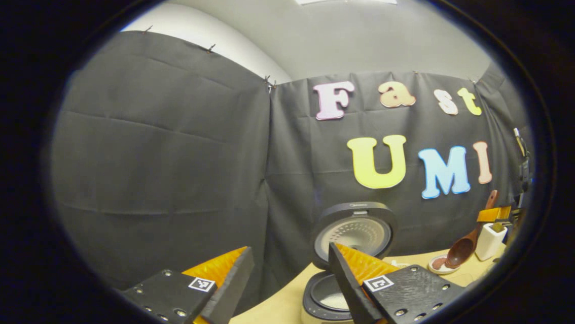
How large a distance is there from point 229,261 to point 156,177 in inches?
25.45

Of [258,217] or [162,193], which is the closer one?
[162,193]

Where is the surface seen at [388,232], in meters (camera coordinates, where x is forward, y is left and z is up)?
(0.314, -0.253, -0.201)

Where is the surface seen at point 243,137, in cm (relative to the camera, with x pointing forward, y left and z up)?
(100.0, 28.2, 17.6)

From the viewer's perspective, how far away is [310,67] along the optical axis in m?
2.556

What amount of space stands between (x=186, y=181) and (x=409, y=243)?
122.2 cm

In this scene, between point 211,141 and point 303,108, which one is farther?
point 303,108

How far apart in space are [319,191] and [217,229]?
2.011ft

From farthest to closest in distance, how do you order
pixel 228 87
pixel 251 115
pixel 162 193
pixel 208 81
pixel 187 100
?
pixel 251 115, pixel 228 87, pixel 208 81, pixel 187 100, pixel 162 193

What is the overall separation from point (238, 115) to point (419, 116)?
1.193 meters

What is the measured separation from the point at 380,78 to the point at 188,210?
1549 mm

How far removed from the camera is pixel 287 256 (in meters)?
0.892

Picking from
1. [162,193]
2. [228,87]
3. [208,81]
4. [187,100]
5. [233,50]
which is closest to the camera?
[162,193]

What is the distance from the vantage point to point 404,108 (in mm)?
799

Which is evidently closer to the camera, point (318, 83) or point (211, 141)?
point (211, 141)

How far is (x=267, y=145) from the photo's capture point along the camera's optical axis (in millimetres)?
1178

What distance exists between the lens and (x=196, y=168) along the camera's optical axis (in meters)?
0.696

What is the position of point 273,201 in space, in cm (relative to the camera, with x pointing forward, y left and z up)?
(100.9, 9.1, -28.7)

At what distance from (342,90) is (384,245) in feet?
3.645

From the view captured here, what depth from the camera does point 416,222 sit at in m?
0.621

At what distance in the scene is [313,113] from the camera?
107.5 centimetres

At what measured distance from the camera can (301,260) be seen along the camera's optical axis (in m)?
0.854

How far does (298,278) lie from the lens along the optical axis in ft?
1.809
